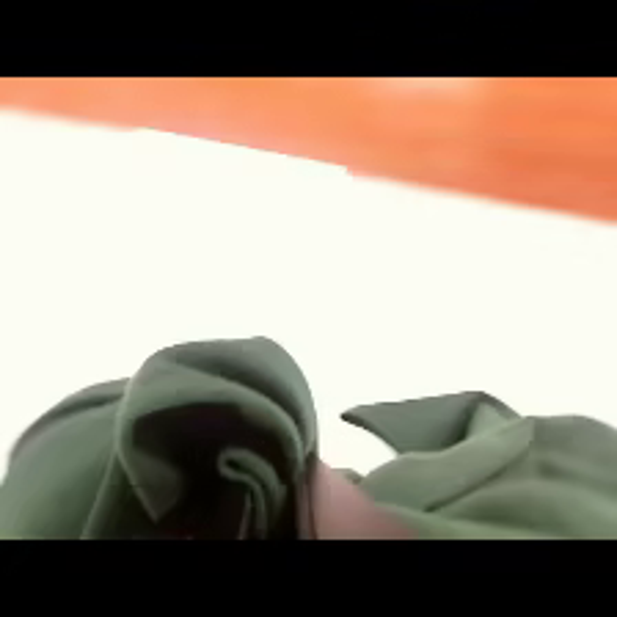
Seen from the camera, the spot at pixel (23, 307) lies at a depth of 28.7 inches.
The additional distance from the camera to the spot at pixel (37, 362), beyond the spot at pixel (466, 296), is 4.7 inches.
Depth comparison of the spot at pixel (20, 362) and the spot at pixel (389, 362): the farther is the spot at pixel (20, 362).
The camera's distance to the spot at pixel (433, 312) comes out to 22.5 inches.
The distance from the camera to the spot at pixel (560, 392) is 20.1 inches.
